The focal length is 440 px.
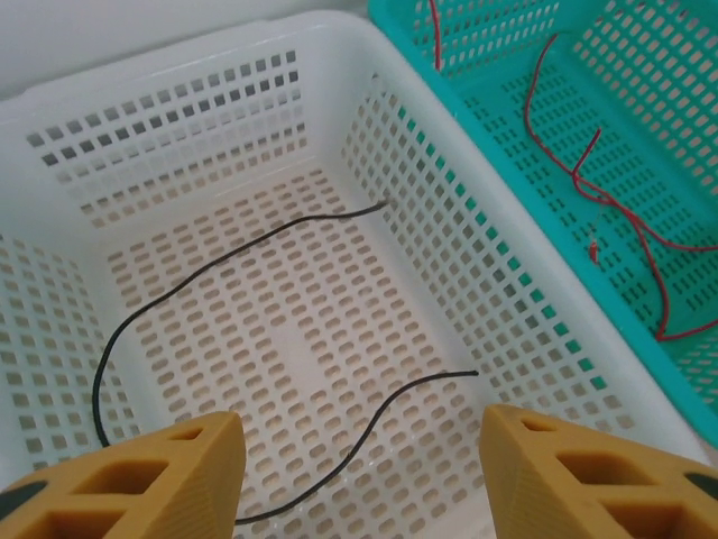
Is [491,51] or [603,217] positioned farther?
[491,51]

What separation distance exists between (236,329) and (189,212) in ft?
0.313

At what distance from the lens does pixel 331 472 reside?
264mm

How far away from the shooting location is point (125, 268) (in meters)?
0.299

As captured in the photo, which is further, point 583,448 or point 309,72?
point 309,72

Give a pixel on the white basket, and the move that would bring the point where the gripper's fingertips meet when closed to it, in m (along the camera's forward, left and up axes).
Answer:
(168, 124), offset (0.182, 0.119, 0.125)

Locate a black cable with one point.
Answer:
(224, 256)

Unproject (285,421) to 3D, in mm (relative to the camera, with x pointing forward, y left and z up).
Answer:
(272, 43, -97)

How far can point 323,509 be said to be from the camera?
0.257 metres

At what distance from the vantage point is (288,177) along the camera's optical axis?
34.1 cm

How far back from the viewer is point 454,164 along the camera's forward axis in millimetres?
250

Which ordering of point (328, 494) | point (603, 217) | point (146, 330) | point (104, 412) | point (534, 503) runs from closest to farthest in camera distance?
point (534, 503) → point (104, 412) → point (328, 494) → point (146, 330) → point (603, 217)

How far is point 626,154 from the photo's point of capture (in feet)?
1.288

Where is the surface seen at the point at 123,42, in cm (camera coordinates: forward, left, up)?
(32.8, 17.5, 17.0)

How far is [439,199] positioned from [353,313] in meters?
0.098

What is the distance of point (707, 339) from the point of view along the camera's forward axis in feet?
1.035

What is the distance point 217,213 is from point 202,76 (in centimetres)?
9.7

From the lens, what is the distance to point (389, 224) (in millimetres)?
318

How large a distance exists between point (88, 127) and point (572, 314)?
0.285 m
